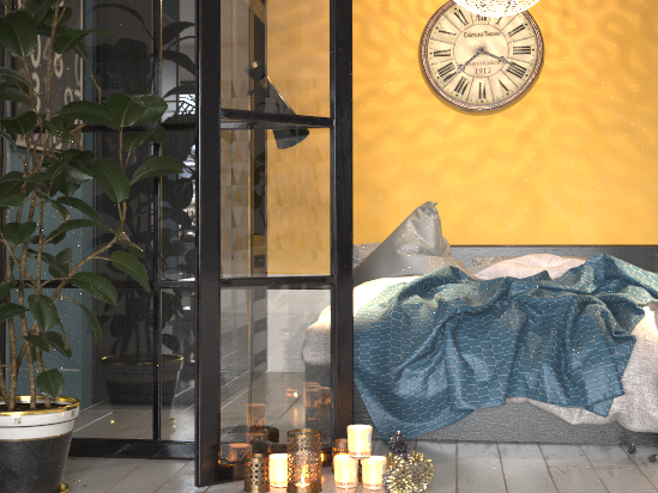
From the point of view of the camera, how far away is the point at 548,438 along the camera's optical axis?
420 centimetres

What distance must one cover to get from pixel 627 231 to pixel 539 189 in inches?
21.9

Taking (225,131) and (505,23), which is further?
(505,23)

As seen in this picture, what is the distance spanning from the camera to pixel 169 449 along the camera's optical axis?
386 centimetres

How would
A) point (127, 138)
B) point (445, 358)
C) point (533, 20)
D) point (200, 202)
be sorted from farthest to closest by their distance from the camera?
point (533, 20) > point (445, 358) > point (127, 138) > point (200, 202)

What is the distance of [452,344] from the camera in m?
4.12

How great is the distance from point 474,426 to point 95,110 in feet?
6.39

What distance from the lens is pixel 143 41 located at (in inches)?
153

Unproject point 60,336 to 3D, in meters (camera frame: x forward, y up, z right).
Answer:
(3.44, -0.29, -0.87)

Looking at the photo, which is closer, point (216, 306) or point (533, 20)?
point (216, 306)

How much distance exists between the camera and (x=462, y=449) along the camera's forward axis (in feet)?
13.4

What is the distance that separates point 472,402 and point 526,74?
9.24 feet

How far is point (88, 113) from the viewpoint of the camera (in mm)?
3399

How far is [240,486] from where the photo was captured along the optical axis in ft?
11.3

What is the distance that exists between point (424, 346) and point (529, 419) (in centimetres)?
52

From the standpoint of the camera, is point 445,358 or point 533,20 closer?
point 445,358

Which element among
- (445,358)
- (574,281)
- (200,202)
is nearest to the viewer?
(200,202)

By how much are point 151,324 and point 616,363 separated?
174 cm

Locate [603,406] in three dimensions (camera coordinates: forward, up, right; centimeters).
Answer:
(403, -60, 103)

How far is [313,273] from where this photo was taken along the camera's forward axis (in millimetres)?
3680

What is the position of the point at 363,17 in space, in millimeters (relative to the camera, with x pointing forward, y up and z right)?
(6440, 1401, 211)

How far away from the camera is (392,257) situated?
547 cm

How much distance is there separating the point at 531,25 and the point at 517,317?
260cm
